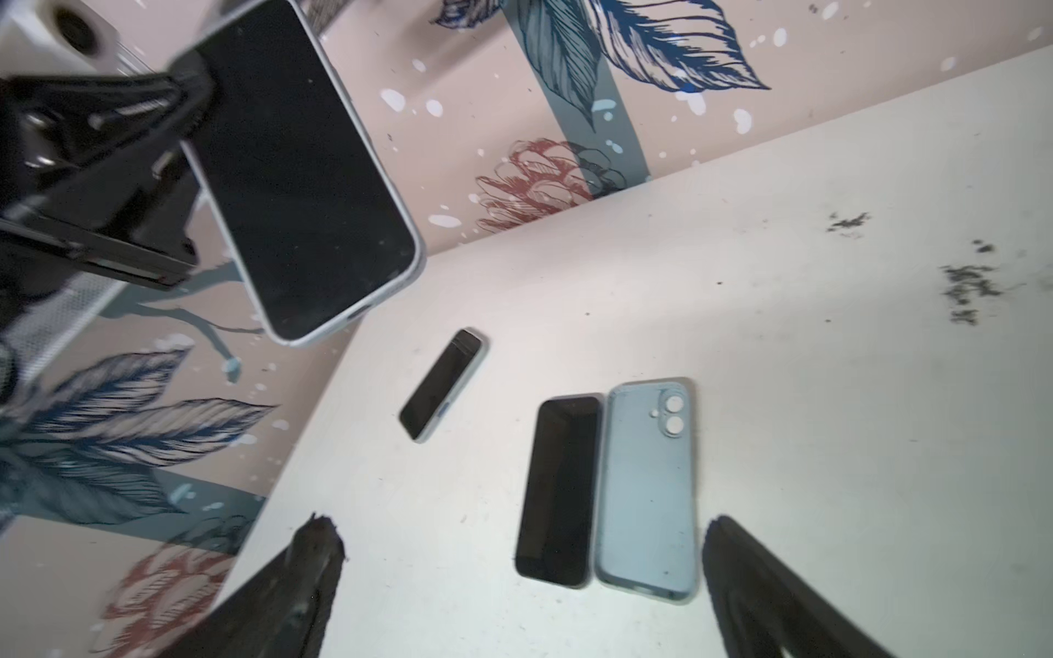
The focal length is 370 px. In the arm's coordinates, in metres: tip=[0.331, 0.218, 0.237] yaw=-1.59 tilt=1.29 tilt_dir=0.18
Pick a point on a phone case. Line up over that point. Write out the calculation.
Phone case: pixel (645, 560)
Where the gripper would land: (724, 630)
Offset right in the picture ~ -0.039 m
Offset up in the picture ~ 0.040 m
Picture right, in the arm's axes = (cos(yaw), sin(yaw)) = (cos(-1.59), sin(-1.59)) = (-0.019, -1.000)
Picture up, in the arm's axes = (-sin(yaw), cos(yaw)) = (1.000, -0.019)
Move = offset right * picture right + offset up * picture up = -0.039 * (-0.019, -1.000) + 0.040 * (1.000, -0.019) = (0.041, 0.038) m
Target = tip + move = (0.331, 0.218) + (0.041, 0.038) = (0.372, 0.256) m
Distance to move = sqrt(0.041**2 + 0.038**2) = 0.056 m
Lined up to begin with (within 0.02 m)? 0.056 >= 0.02, so no
